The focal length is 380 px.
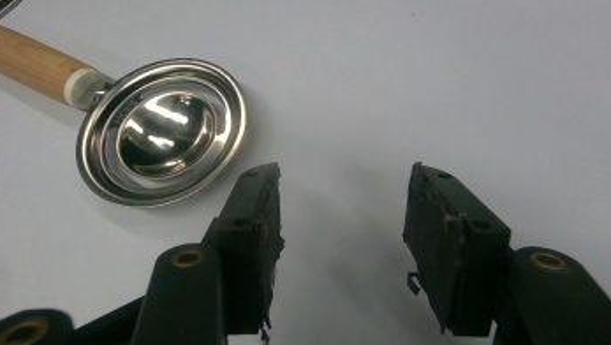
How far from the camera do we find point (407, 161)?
156mm

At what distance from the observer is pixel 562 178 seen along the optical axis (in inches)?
5.77

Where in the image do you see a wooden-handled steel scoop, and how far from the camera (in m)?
(161, 131), 0.159 m

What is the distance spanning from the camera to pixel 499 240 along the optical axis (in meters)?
0.070

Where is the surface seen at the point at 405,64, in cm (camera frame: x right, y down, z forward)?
(4.7, -5.1, 18.1)

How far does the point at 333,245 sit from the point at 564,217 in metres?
0.085

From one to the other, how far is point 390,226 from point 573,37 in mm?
131

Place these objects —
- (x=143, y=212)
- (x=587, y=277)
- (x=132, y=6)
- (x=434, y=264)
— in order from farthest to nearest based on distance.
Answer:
(x=132, y=6) → (x=143, y=212) → (x=434, y=264) → (x=587, y=277)

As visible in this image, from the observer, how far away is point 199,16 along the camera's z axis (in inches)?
8.31

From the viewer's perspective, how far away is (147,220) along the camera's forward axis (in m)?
0.154

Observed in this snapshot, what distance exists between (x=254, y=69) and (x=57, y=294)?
0.127 m

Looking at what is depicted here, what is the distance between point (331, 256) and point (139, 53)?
147mm

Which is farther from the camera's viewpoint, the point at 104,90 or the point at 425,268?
the point at 104,90

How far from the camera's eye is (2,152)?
0.178 metres

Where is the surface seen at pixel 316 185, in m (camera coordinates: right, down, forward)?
(0.004, 0.005, 0.154)

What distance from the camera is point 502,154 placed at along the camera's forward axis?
0.154m

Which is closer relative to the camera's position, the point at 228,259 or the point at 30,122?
the point at 228,259

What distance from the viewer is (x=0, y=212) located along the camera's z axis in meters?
0.162
